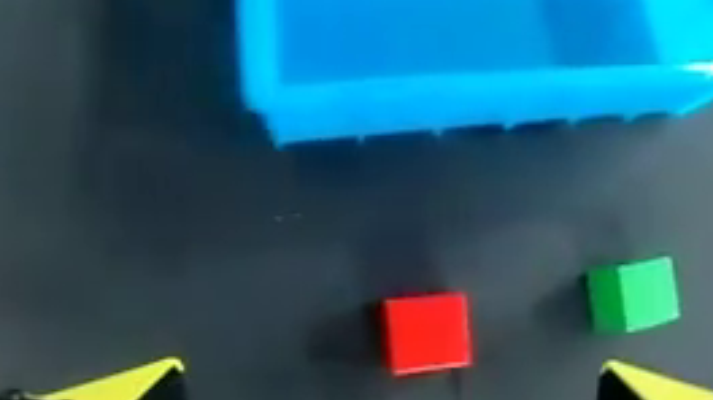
open gripper how much for the red cube @ (428, 333) (m)? No need to be exact. 0.03
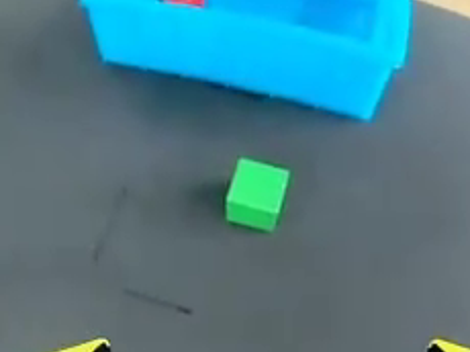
open gripper how much for the green cube @ (254, 203) (m)? No need to be exact. 0.03
